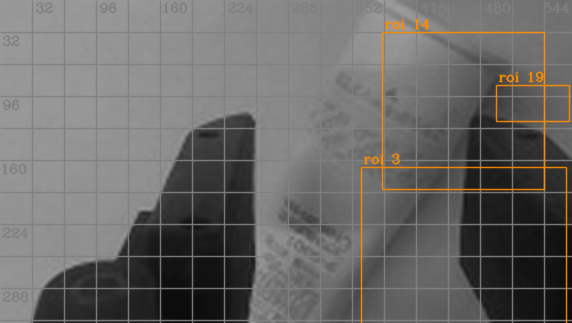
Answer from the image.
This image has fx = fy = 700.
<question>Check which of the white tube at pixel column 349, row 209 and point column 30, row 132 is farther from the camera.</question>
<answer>point column 30, row 132</answer>
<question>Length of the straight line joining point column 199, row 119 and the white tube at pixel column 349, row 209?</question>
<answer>My estimate is 4.6 cm.</answer>
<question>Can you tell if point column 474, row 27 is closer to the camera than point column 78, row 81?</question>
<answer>yes</answer>
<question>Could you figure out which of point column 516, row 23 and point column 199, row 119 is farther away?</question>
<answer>Point column 199, row 119 is the more distant one.</answer>
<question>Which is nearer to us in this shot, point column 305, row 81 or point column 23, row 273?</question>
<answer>That would be point column 305, row 81.</answer>
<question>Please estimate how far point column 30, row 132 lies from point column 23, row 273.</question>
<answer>roughly 3.3 cm</answer>
